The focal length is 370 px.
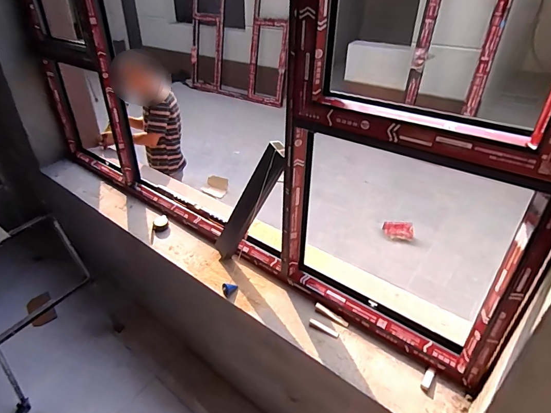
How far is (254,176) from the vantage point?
1.352 meters

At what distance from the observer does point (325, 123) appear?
102.8cm

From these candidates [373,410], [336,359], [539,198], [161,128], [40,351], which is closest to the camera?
[539,198]

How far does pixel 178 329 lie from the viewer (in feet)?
6.171

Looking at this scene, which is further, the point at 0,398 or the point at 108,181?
the point at 108,181

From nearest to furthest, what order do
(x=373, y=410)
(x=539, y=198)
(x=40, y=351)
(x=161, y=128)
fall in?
(x=539, y=198) → (x=373, y=410) → (x=40, y=351) → (x=161, y=128)

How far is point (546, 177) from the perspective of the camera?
0.792 metres

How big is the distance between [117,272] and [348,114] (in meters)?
1.411

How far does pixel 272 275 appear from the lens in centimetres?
147.0

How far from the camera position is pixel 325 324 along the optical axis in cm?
132.8

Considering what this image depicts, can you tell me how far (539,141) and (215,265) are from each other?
111.8 centimetres

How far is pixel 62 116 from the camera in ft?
6.721

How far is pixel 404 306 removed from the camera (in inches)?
55.47

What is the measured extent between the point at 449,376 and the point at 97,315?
5.003 feet

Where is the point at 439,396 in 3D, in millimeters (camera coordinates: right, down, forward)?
(453, 532, 1162)

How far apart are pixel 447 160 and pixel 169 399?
1540mm

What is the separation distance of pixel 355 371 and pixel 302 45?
0.963 meters

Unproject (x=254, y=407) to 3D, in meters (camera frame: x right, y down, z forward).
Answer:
(-0.103, 0.866, 1.674)

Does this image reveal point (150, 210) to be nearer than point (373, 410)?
No

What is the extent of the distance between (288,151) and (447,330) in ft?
2.656

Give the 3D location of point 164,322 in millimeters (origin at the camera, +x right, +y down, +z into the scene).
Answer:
(-572, 592, 1882)

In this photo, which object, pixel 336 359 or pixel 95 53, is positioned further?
pixel 95 53

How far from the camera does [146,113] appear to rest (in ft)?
7.796
